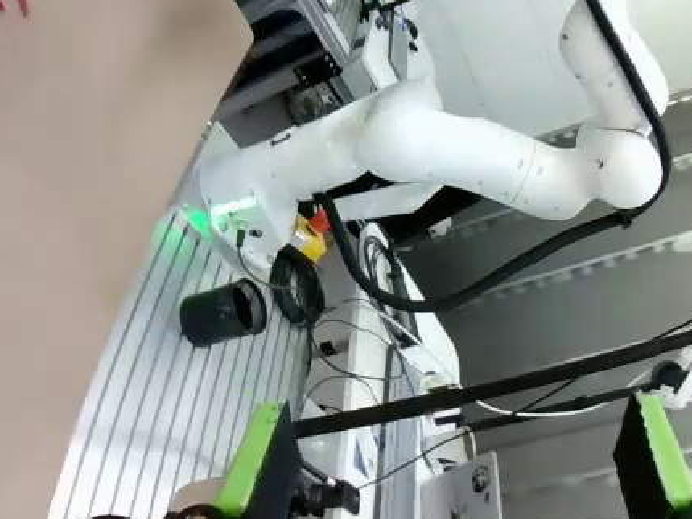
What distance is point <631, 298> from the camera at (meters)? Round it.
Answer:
about 2.9 m
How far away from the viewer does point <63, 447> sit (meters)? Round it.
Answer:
about 0.4 m
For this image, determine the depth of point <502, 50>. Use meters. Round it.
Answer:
about 3.5 m
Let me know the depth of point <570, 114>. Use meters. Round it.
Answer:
about 3.7 m
